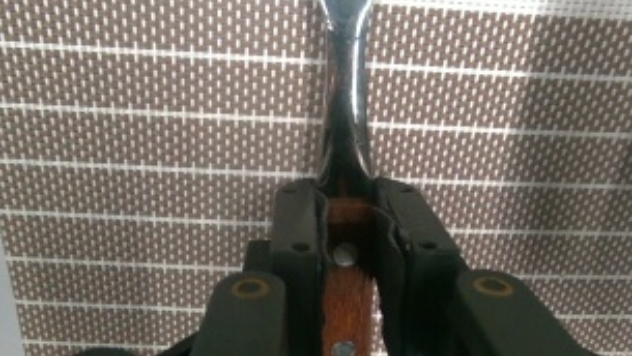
Relative to the camera, the fork @ (345, 116) sits at a depth of 85 millimeters.
The distance from the camera to the striped mat @ (125, 145) is 101 millimeters.
The spot at (187, 265) is at a depth of 113 millimeters.
The distance between the lens and the spot at (204, 106) is 99 millimeters.
The spot at (415, 164) has a depth from the camera of 107 millimeters.
The spot at (606, 71) has a depth from the camera of 104 millimeters.
